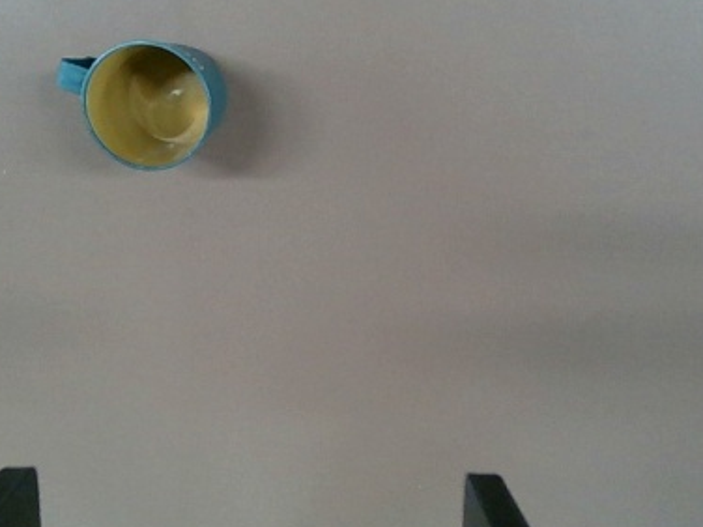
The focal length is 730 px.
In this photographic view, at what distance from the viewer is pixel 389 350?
60.2 cm

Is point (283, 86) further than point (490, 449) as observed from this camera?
No

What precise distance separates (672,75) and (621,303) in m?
0.180

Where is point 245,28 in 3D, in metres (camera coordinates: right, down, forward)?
(-0.078, -0.173, 0.522)

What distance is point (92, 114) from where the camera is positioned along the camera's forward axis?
1.476 feet

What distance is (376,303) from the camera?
0.590 m

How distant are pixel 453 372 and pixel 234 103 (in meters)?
0.281

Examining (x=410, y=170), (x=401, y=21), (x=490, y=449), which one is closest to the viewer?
(x=401, y=21)

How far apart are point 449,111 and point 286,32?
135mm

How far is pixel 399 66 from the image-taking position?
533 millimetres

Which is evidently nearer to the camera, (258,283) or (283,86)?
(283,86)

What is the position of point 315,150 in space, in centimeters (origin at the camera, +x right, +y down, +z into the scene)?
(-2.8, -8.7, 55.1)

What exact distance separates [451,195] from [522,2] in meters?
0.150

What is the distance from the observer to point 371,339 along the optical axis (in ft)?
1.965

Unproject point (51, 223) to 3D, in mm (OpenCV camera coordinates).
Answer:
(-241, -32, 565)

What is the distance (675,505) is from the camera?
0.650 m

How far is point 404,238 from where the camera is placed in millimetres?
573

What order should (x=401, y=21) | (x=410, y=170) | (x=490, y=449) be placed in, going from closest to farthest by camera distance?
(x=401, y=21) → (x=410, y=170) → (x=490, y=449)

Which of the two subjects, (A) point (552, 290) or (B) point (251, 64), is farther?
(A) point (552, 290)

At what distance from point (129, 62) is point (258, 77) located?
0.095 m

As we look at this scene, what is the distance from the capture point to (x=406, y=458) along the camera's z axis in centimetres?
63.3

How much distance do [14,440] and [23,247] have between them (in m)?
0.178

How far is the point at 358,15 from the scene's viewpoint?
0.521 meters
